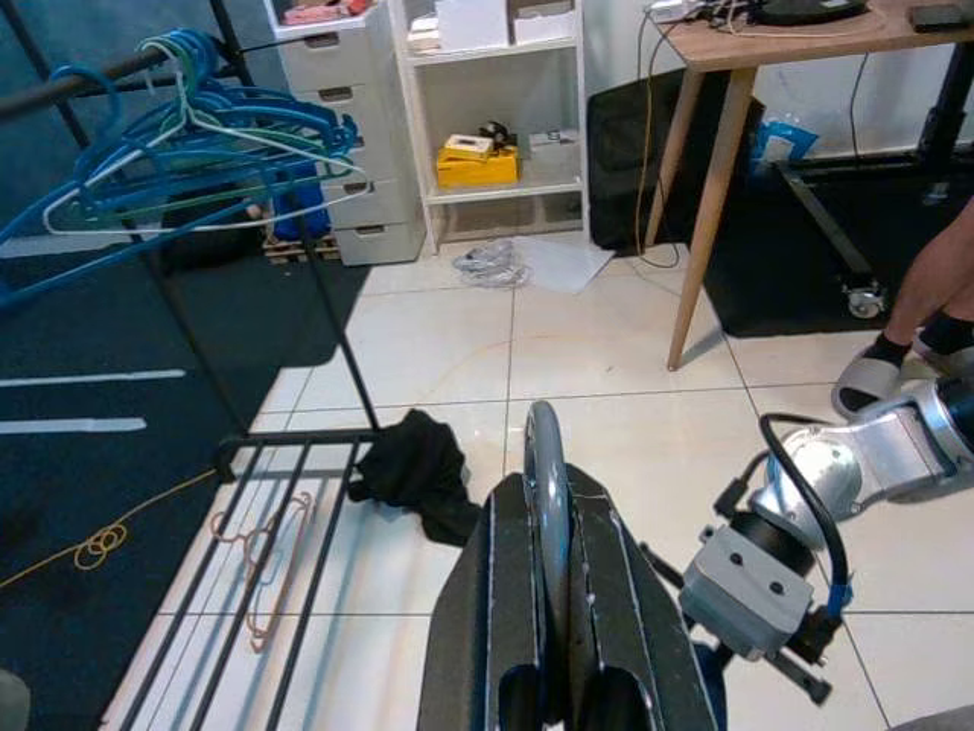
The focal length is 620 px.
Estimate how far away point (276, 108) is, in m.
0.739
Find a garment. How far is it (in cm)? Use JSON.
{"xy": [411, 471], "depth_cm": 120.9}
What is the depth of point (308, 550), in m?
1.170
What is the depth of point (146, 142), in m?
0.669
